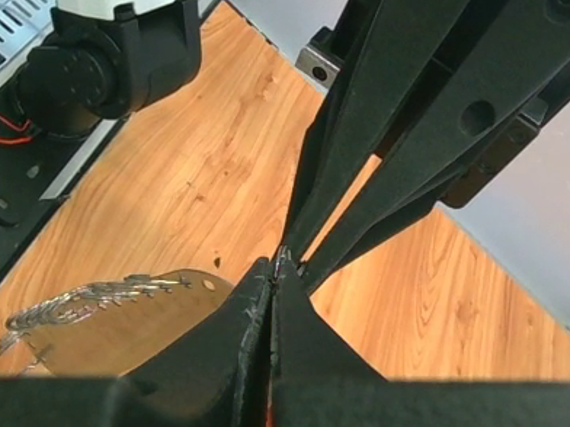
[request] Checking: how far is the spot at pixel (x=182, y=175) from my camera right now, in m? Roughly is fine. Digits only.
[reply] 0.54
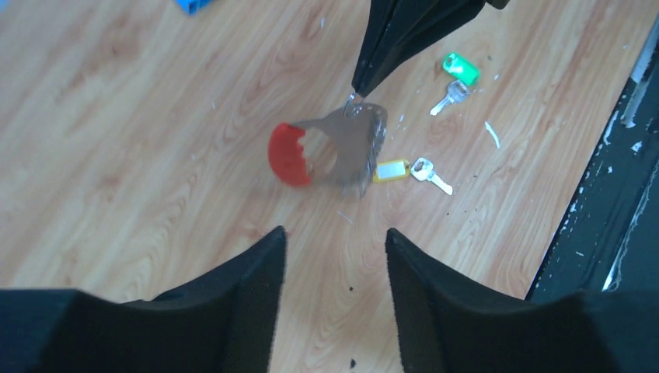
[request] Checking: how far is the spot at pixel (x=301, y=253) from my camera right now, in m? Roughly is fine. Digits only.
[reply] 0.37
